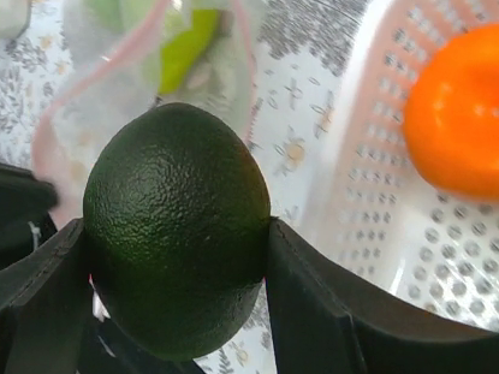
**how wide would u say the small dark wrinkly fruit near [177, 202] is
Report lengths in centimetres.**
5.1 cm.

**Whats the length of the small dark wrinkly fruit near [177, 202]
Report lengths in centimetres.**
7.2 cm.

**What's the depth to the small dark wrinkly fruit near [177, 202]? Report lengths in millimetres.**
120 mm.

